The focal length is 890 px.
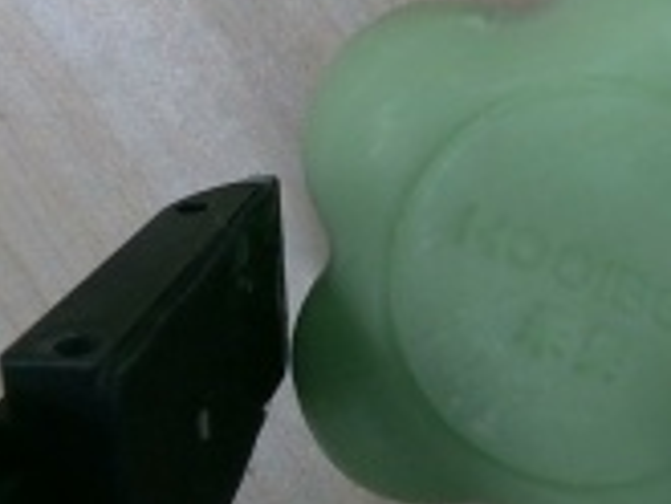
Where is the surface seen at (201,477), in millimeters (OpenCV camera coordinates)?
(-10, 18, 79)

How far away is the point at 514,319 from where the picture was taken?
0.265 feet

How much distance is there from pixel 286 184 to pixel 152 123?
1.9 cm

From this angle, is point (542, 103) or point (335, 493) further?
point (335, 493)

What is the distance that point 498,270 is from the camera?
8.0 centimetres

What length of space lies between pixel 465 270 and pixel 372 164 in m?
0.013

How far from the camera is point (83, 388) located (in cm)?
6.6

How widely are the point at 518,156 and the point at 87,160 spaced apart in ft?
0.225

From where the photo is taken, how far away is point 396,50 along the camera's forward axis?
3.23 inches

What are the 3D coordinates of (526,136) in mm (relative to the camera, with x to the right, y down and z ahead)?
(17, -10, 77)

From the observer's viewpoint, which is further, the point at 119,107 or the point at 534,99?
the point at 119,107

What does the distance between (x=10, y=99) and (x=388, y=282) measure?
68 mm

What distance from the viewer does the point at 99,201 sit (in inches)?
5.00

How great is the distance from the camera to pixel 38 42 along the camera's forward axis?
12.4 cm

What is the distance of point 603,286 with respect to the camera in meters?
0.078

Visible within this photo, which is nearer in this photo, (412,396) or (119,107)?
(412,396)

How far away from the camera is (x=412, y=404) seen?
0.285 feet
